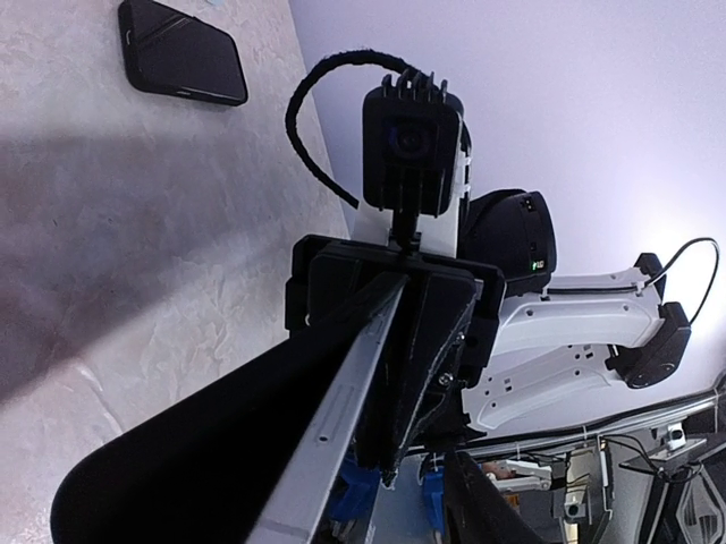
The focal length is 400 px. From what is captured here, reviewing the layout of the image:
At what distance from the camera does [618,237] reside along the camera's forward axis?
0.590 meters

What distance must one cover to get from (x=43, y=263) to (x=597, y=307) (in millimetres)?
400

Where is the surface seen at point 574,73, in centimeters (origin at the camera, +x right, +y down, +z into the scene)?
(34.5, -32.8, 53.8)

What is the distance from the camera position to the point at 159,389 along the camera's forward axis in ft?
0.654

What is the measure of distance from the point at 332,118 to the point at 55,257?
0.530 m

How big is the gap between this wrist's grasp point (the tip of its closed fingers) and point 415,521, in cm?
70.9

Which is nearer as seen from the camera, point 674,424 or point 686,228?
point 686,228

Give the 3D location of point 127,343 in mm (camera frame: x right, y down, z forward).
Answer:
(-125, 38, 184)

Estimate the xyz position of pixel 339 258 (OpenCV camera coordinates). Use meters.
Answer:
(-0.010, -0.006, 0.169)

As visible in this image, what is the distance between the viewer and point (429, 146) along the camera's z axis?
0.137m

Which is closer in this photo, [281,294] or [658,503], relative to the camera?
[281,294]

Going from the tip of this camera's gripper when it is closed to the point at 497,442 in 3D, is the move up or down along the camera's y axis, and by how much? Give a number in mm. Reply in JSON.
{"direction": "down", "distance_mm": 302}

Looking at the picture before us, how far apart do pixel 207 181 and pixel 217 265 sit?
0.213 ft

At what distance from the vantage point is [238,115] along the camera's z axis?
34.3cm

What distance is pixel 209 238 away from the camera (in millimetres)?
275

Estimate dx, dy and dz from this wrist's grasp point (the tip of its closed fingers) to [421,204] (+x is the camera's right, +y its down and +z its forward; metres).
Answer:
(0.021, -0.077, 0.059)

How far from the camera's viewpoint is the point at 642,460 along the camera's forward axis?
0.637 metres

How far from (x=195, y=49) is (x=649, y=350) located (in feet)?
1.667

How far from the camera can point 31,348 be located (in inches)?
5.01

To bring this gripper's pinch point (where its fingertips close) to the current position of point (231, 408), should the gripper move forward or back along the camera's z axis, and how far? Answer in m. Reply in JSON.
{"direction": "back", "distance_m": 0.031}

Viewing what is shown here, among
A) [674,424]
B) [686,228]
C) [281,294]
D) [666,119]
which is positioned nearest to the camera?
[281,294]

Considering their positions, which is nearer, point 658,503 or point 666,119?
point 666,119

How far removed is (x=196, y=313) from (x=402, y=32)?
570 mm

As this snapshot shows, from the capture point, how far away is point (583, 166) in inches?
22.67

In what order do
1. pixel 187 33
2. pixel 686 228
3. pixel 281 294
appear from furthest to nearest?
pixel 686 228 → pixel 281 294 → pixel 187 33

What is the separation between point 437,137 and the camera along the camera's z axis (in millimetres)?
134

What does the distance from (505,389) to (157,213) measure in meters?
0.414
